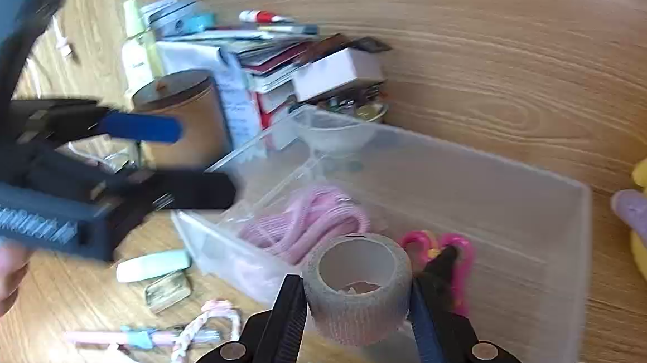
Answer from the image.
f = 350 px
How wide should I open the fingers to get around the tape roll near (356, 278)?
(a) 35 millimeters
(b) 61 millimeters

a

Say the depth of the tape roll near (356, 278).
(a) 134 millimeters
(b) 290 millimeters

a

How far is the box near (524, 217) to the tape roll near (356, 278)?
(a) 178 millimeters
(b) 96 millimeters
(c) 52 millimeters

a

